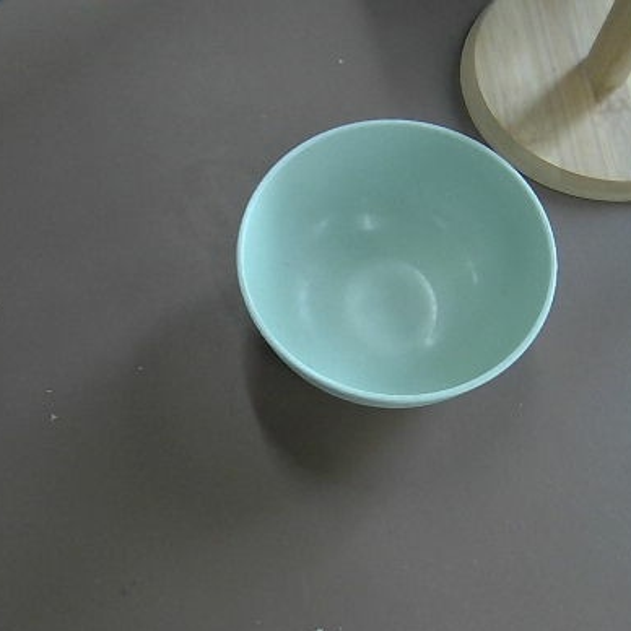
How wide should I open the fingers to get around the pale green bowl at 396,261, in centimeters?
Close to 13.3 cm.
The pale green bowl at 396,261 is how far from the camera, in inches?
Approximately 14.3 in.
